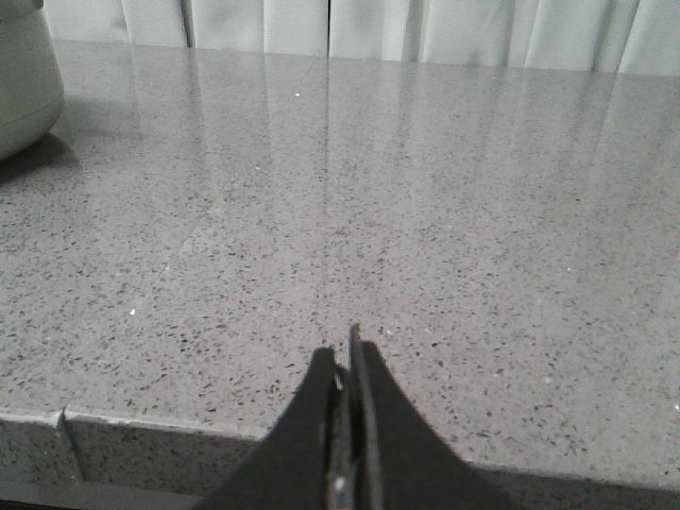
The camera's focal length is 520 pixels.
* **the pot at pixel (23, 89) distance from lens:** 34.5 cm
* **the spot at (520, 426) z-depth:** 18.9 cm
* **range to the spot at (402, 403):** 8.8 cm
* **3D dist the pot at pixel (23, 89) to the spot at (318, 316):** 26.0 cm
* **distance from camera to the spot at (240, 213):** 32.3 cm
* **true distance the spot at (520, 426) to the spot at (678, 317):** 11.6 cm
